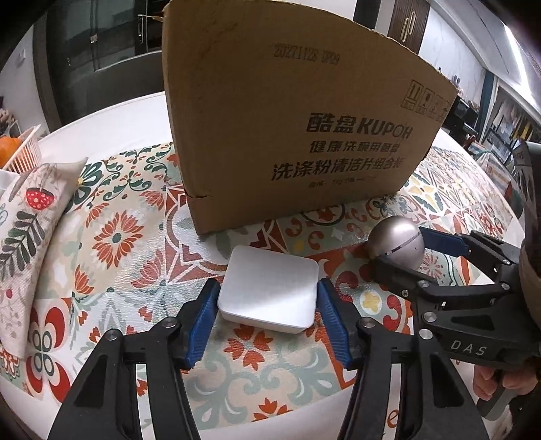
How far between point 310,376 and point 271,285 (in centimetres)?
6.3

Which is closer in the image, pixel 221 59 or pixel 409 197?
pixel 221 59

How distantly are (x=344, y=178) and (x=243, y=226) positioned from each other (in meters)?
0.087

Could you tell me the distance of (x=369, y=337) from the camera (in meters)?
0.067

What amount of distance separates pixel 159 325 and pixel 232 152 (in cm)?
8.8

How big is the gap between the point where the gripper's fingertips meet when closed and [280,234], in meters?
0.045

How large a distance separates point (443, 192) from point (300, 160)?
287mm

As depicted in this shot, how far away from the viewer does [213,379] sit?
0.095 metres

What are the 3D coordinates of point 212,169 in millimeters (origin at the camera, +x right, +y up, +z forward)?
(-30, 32, 104)

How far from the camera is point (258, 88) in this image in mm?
74

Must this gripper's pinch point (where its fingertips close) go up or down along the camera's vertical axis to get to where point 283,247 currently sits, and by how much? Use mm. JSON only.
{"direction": "up", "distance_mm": 22}

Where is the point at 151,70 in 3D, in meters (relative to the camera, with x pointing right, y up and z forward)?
(-0.308, 0.424, 0.363)

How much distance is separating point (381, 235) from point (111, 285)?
0.204 meters

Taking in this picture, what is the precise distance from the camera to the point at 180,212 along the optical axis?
0.533 ft

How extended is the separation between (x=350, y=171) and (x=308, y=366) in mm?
138

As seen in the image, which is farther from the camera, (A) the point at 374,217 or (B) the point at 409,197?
(B) the point at 409,197

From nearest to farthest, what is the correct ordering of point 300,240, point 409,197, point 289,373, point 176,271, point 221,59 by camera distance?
point 221,59 → point 289,373 → point 176,271 → point 300,240 → point 409,197

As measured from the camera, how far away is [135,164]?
198 millimetres

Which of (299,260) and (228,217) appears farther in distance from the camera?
(228,217)

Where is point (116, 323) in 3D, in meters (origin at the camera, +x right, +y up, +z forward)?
(-0.103, -0.063, 0.102)

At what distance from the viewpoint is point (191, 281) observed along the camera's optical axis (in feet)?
0.427

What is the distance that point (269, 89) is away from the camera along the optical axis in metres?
0.076

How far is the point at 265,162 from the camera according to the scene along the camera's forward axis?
0.371 feet

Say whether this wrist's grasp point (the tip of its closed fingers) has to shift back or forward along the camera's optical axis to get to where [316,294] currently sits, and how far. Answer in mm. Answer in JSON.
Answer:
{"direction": "back", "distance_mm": 19}

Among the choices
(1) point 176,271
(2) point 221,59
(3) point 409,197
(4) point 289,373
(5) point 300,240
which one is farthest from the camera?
(3) point 409,197

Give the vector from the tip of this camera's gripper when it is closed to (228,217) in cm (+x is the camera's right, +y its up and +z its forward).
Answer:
(-2.7, 4.3, 1.3)

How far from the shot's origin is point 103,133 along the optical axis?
0.247 m
